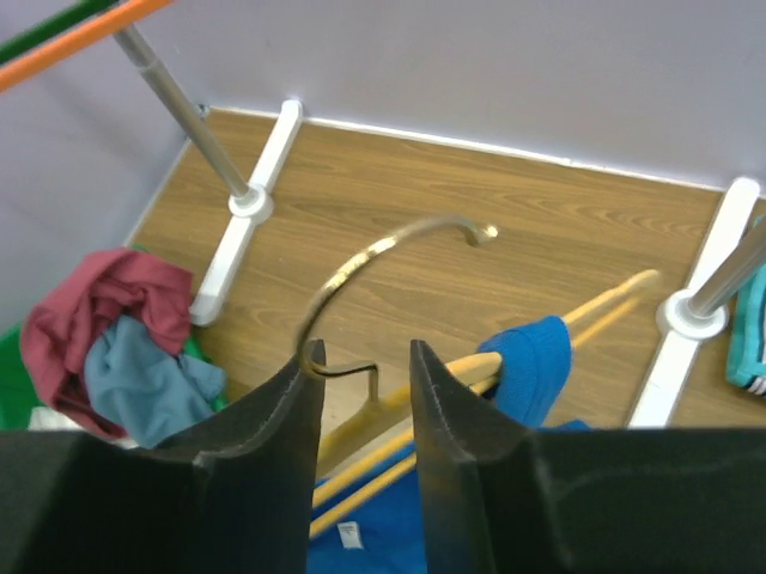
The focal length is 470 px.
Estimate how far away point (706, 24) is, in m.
0.417
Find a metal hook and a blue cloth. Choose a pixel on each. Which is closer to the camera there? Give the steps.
Metal hook: at (474, 233), depth ≈ 58.9 cm
Blue cloth: at (150, 391), depth ≈ 48.4 cm
Depths: 48.4 < 58.9
Closer: blue cloth
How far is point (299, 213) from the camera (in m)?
0.664
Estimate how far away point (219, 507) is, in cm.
5.6
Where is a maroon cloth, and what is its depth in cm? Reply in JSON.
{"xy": [115, 281], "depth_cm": 50.1}
